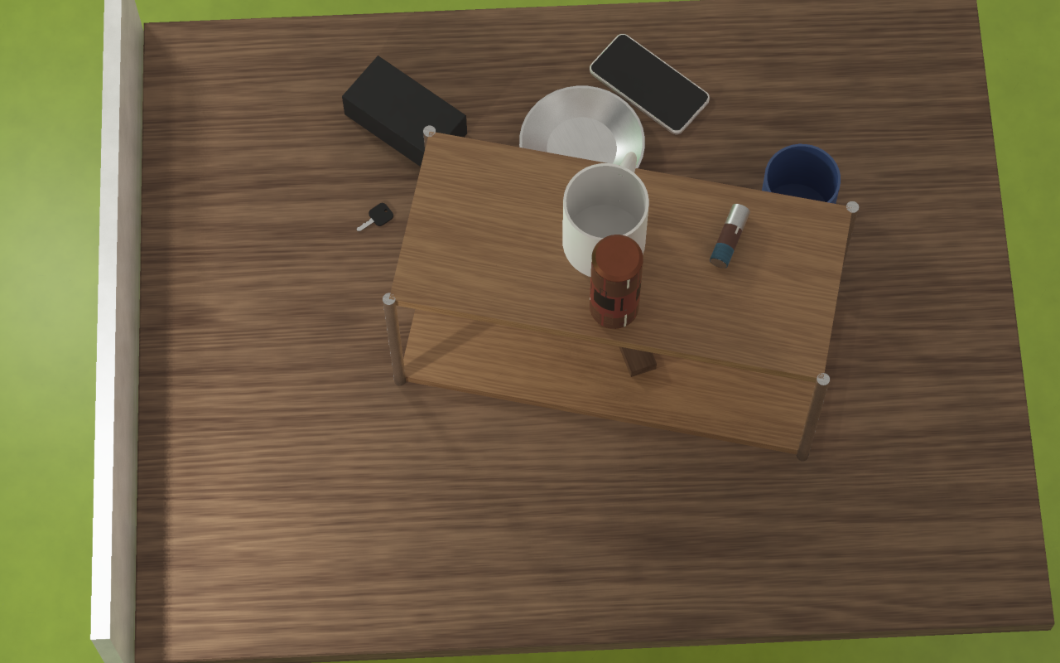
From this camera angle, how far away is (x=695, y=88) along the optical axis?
3.154 meters

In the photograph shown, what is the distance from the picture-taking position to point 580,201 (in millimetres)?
2809

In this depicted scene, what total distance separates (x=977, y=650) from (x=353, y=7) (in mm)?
1374

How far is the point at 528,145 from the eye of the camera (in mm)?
3115

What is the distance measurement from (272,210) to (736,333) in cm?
63.5

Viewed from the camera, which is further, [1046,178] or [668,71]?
[1046,178]

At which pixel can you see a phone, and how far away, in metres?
(649, 84), 3.156 metres

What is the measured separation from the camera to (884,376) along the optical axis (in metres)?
3.018

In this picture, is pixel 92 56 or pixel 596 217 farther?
pixel 92 56

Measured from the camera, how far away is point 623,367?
3.008 m

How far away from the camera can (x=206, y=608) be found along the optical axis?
9.561 ft

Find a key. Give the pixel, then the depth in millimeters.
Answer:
(378, 216), 3095 millimeters

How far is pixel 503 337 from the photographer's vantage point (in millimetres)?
3023

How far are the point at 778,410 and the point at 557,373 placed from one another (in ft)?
0.843

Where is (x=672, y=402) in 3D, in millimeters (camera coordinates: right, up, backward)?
(163, -81, -2991)

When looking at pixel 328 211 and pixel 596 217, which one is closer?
pixel 596 217

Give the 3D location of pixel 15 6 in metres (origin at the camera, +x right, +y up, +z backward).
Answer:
(-0.803, 0.507, -4.058)

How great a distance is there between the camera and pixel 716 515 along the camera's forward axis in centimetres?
295.4

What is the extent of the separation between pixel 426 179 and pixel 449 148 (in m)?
0.045
